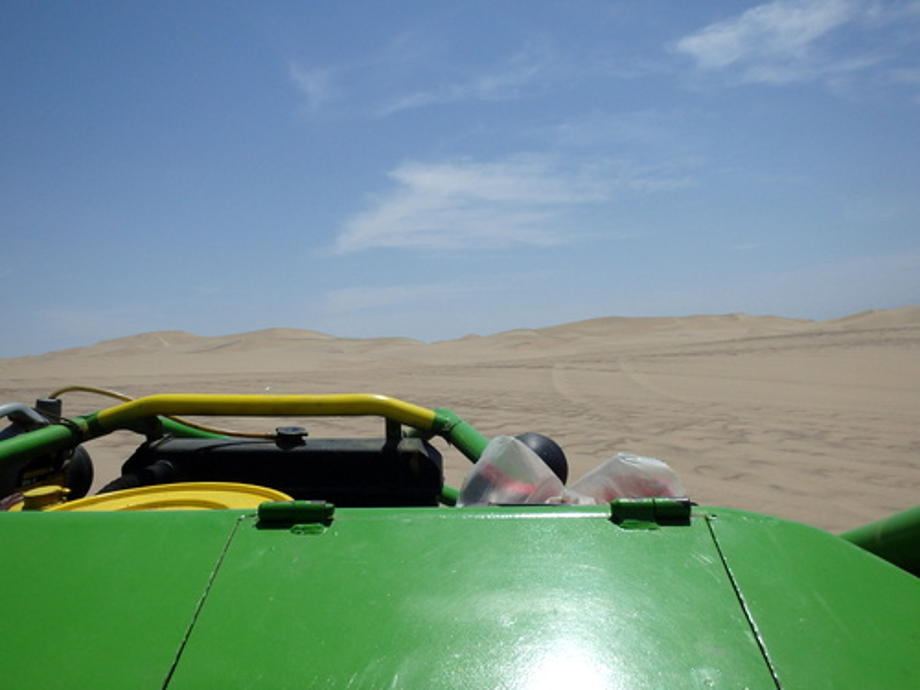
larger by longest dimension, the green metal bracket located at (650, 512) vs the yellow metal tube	The yellow metal tube
